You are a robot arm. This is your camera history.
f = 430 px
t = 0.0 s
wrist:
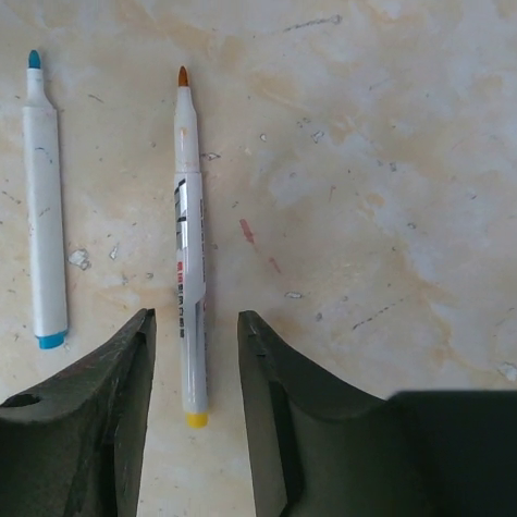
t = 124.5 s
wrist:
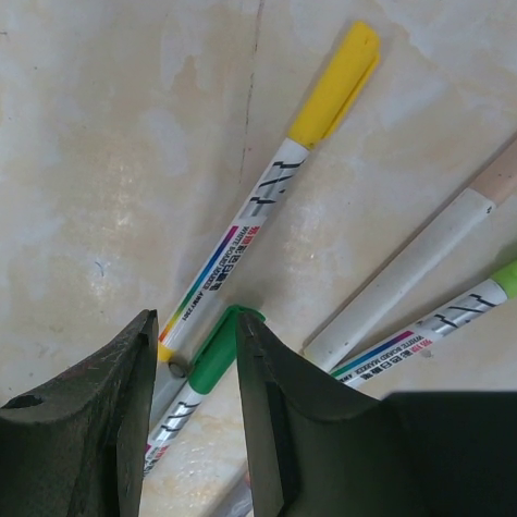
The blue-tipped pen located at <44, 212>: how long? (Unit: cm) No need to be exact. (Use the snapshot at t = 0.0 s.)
About 11 cm, I think.
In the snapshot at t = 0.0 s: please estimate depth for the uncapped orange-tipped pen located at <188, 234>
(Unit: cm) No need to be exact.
15 cm from the camera.
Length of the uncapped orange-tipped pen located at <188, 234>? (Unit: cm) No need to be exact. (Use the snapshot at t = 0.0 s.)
I'd put the uncapped orange-tipped pen located at <188, 234> at 14 cm.
